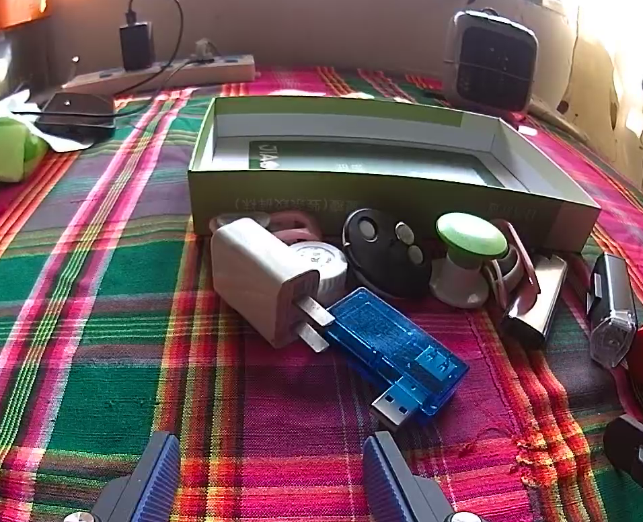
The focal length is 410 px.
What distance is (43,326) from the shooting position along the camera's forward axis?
14.8cm

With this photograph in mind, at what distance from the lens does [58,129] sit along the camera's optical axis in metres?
0.291

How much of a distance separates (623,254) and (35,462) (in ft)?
1.182

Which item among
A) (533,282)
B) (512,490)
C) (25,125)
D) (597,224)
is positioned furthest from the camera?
(597,224)

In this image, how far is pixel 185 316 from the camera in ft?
0.526

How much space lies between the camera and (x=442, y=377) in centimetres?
13.4

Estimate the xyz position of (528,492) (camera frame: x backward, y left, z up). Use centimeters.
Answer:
(-11.0, -7.3, -7.2)

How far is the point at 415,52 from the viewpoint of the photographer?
626 millimetres

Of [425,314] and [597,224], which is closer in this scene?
[425,314]

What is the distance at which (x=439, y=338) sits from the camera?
16.4cm

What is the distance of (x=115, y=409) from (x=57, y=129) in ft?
0.931

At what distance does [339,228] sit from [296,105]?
148mm

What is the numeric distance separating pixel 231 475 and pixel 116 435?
4.2cm

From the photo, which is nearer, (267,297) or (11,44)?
(267,297)

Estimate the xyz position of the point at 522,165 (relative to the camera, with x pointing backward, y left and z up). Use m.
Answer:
(-0.303, -0.162, 0.082)

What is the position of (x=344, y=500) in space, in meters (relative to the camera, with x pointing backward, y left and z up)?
(-0.106, -0.008, -0.069)

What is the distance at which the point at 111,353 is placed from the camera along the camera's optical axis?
14.0 centimetres

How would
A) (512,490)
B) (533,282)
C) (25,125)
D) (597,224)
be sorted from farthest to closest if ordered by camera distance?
1. (597,224)
2. (25,125)
3. (533,282)
4. (512,490)

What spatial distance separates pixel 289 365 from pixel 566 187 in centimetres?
23.2

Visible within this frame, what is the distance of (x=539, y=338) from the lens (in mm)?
160

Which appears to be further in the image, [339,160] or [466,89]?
[466,89]

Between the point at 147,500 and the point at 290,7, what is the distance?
0.684 m

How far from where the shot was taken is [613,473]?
116mm
